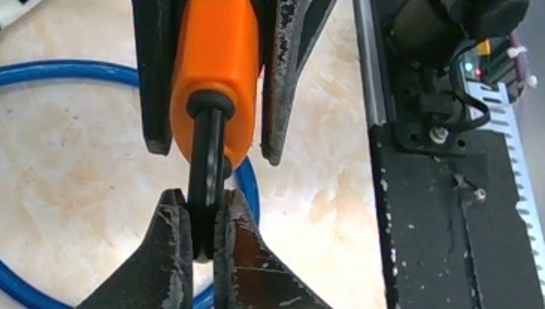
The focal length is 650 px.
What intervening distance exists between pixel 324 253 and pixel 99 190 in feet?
0.51

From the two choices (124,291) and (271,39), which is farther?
(271,39)

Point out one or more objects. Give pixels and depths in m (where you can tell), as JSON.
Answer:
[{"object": "orange lock", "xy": [217, 50], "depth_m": 0.144}, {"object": "blue cable", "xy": [42, 75]}]

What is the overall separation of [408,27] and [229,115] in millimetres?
396

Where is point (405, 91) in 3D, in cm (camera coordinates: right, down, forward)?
(10.2, -5.0, 51.5)

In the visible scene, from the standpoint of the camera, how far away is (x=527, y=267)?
0.49 m

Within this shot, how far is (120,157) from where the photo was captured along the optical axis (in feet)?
1.37

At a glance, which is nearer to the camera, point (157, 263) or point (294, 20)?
point (157, 263)

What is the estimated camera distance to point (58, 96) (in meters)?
0.42

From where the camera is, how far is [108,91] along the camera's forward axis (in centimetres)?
43.6

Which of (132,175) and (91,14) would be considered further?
(91,14)

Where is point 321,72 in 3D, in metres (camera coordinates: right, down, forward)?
(0.037, -0.065, 0.508)

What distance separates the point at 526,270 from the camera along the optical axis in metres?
0.49

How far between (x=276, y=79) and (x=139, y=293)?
0.279 feet

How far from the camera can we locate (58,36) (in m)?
0.44

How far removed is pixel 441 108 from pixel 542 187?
104 mm

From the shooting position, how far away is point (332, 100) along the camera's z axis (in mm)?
500

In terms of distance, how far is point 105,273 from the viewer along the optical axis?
0.38 m
